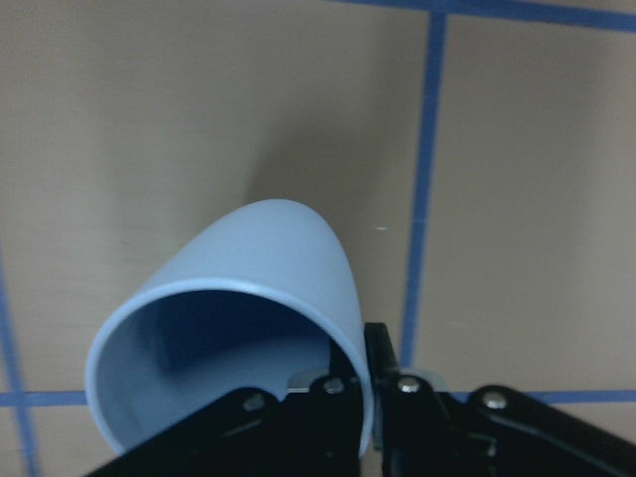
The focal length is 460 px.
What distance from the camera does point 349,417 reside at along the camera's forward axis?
0.350 ft

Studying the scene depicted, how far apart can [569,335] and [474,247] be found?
0.08 m

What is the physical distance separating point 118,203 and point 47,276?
0.06m

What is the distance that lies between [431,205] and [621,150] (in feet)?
0.34

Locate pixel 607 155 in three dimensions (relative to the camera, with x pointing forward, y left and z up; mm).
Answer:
(240, -149, 43)

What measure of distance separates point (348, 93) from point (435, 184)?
0.213 ft

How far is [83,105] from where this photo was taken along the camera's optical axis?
8.84 inches

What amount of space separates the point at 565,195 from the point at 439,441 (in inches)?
7.64

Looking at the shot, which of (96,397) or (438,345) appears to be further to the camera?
(438,345)

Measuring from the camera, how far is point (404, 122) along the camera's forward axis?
232 mm

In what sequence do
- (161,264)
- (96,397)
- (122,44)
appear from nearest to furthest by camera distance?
(96,397)
(122,44)
(161,264)

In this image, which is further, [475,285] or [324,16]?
[475,285]

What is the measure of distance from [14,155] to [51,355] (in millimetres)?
110

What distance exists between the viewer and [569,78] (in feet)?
0.75

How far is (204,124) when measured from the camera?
0.23m

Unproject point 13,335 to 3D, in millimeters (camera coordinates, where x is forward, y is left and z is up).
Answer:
(253, 171, -54)

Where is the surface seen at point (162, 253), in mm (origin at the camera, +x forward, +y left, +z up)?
(245, 85, -9)

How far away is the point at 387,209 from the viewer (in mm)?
243

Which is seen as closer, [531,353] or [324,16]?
[324,16]

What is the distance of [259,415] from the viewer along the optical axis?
102 millimetres

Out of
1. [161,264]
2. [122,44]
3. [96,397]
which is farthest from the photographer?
[161,264]

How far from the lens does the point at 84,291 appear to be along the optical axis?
24.7 cm

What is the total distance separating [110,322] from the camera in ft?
0.41
